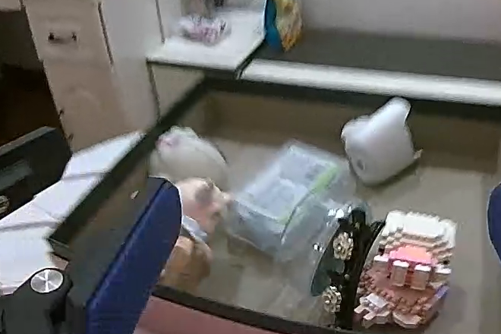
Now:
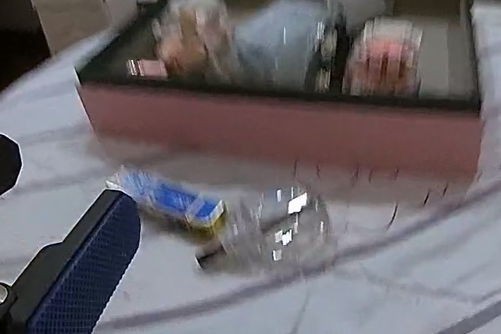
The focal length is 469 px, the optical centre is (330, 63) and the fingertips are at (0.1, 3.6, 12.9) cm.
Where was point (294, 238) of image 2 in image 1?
out of view
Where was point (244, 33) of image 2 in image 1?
[247, 191]
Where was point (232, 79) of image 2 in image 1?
[229, 268]
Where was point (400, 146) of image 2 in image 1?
out of view
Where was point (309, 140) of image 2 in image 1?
out of view
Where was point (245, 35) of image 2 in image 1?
[248, 195]
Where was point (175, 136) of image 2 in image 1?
[164, 331]
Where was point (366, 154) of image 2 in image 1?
out of view
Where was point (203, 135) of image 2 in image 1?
out of view
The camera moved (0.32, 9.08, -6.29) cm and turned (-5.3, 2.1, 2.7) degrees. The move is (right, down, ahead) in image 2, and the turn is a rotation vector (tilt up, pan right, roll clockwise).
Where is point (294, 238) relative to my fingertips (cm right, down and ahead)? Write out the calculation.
Match in image 1: out of view, so can't triangulate
Depth ≈ 24.0 cm
Right of the camera ≈ -1.9 cm
Down from the camera ≈ 9.4 cm
Offset = (right, down, depth) - fingertips = (-1.9, 9.4, 24.0) - (0.1, 3.6, 12.9) = (-2.0, 5.8, 11.1) cm
Between the fingers? no
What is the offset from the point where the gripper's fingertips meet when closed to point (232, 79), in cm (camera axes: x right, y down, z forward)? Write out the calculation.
Match in image 1: (229, 268)
Lens distortion: too large to triangulate
Depth ≈ 35.5 cm
Right of the camera = (x - centre x) × depth / focal length = (232 - 330) × 35.5 / 469 = -7.4 cm
Down from the camera = (y - centre y) × depth / focal length = (79 - 63) × 35.5 / 469 = 1.2 cm
Offset = (right, down, depth) - fingertips = (-7.4, 1.2, 35.5) - (0.1, 3.6, 12.9) = (-7.5, -2.4, 22.6) cm
Between the fingers? no
